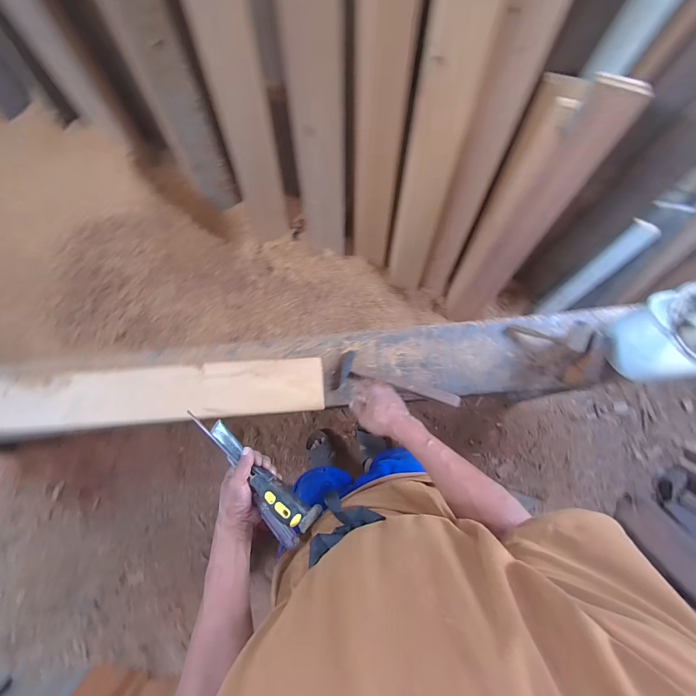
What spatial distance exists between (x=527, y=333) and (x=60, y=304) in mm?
1313

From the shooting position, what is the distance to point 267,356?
0.79 m

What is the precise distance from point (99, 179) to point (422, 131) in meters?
0.90

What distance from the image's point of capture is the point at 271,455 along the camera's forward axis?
135.0 cm

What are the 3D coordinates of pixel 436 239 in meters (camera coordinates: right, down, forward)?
(0.282, -0.346, 1.050)

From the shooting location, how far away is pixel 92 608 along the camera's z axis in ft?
4.05

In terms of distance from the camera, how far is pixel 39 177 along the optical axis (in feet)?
3.00

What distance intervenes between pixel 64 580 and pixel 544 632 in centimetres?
173.4

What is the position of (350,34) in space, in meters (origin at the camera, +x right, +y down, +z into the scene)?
(0.003, -0.587, 0.616)

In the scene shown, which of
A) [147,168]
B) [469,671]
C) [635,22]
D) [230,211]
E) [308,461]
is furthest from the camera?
[308,461]

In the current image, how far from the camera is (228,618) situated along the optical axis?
442 mm

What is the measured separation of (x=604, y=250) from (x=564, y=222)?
14.8 centimetres

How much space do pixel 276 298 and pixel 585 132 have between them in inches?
34.54

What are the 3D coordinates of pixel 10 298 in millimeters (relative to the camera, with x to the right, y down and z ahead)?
(-1063, -155, 1038)

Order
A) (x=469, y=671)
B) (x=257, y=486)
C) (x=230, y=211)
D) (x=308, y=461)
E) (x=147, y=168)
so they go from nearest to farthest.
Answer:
(x=469, y=671) < (x=257, y=486) < (x=147, y=168) < (x=230, y=211) < (x=308, y=461)

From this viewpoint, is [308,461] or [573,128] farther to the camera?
[308,461]

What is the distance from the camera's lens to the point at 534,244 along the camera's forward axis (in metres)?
0.91

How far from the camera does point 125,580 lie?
49.08 inches

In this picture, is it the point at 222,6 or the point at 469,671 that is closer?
the point at 469,671

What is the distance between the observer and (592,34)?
0.68 meters

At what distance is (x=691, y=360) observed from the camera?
0.63 metres

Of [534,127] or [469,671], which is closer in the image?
[469,671]

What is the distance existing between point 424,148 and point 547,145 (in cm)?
27.4
